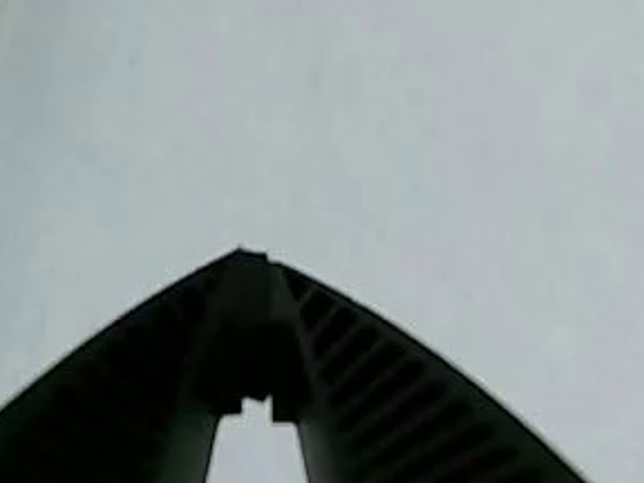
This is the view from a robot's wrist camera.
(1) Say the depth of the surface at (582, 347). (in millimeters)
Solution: 238 mm
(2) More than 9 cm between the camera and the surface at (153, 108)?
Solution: Yes
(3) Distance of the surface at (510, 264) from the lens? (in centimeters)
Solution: 23.6 cm
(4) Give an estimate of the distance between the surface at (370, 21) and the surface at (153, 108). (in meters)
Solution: 0.054 m
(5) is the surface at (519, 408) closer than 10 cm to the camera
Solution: No
